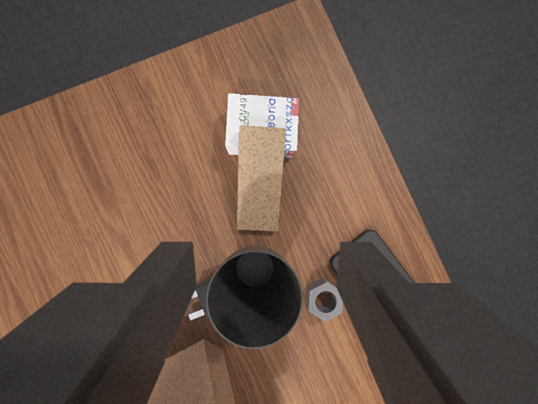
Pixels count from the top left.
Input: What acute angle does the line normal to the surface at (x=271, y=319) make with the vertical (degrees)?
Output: 86
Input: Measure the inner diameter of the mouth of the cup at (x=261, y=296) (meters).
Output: 0.070
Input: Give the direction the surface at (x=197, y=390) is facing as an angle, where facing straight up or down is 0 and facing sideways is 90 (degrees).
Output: 43
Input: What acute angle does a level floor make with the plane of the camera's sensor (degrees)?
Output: 4
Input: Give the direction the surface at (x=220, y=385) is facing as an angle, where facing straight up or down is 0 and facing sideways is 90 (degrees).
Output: 90
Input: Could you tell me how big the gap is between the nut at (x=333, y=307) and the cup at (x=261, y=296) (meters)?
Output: 0.037
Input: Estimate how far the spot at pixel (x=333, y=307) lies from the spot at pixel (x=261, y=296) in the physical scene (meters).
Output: 0.085
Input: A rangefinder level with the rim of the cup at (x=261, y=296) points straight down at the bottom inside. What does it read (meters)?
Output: 0.108
